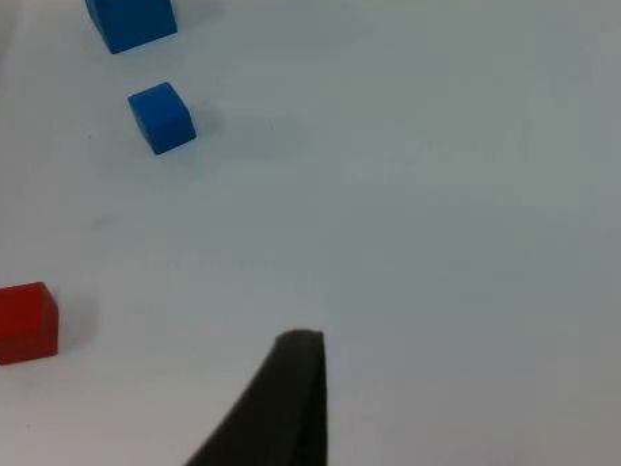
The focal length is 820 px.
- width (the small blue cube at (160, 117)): 0.032 m
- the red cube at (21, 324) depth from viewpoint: 0.413 m
